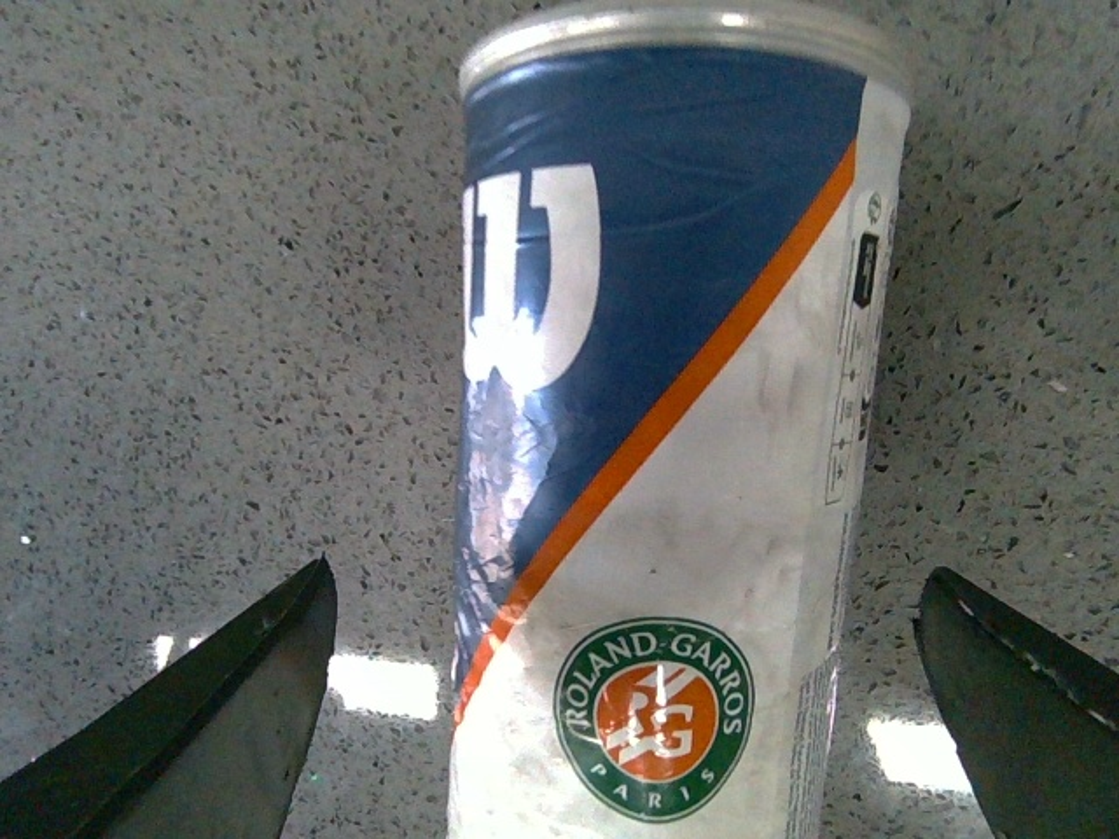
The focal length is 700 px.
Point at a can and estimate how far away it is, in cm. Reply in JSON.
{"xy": [682, 193], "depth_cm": 8.5}
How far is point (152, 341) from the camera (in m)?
0.194
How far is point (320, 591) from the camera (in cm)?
9.2
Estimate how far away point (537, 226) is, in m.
0.090
